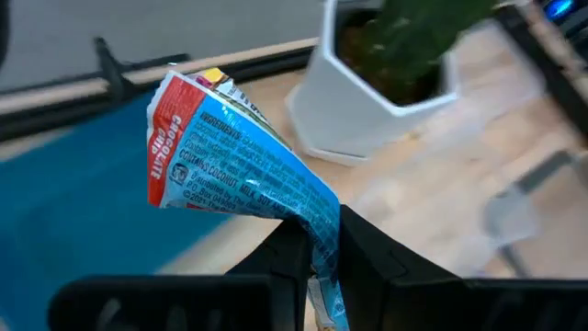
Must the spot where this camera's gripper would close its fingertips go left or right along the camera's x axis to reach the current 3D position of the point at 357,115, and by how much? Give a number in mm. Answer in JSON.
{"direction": "right", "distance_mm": 45}

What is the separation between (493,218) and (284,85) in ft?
1.14

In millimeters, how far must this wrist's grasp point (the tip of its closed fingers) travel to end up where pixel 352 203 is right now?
253

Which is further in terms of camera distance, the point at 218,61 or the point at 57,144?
the point at 218,61

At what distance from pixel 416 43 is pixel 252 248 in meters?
0.24

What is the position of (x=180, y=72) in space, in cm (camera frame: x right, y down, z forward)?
(-13.2, -11.0, 33.8)

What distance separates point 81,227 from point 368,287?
0.932 ft

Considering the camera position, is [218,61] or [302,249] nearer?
[302,249]

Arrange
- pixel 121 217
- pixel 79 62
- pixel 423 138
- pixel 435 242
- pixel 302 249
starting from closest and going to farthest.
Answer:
1. pixel 302 249
2. pixel 121 217
3. pixel 79 62
4. pixel 435 242
5. pixel 423 138

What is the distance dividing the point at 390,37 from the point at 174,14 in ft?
0.98

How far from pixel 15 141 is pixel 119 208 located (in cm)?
11.0

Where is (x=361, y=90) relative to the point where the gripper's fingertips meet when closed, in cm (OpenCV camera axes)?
(4.3, -8.2, 13.1)

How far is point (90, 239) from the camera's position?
259mm

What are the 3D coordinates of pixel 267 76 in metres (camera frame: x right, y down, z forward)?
(-0.037, -0.119, 0.385)

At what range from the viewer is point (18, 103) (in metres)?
0.28

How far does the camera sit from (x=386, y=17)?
24.1 centimetres

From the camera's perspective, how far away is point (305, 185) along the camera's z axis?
0.283 feet

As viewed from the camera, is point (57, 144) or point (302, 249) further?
point (57, 144)

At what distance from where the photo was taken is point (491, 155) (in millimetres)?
466

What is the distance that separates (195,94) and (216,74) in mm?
12

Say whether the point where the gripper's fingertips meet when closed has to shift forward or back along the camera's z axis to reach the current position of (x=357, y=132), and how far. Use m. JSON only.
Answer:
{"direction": "forward", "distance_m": 0.181}

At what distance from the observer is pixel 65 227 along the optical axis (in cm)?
25.6

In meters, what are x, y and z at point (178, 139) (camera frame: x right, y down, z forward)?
(-0.030, -0.008, 0.077)

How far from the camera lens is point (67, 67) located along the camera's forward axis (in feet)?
1.01

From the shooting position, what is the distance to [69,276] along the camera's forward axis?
0.802 feet

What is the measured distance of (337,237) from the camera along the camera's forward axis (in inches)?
3.48

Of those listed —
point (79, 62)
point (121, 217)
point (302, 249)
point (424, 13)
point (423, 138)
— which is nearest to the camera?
point (302, 249)
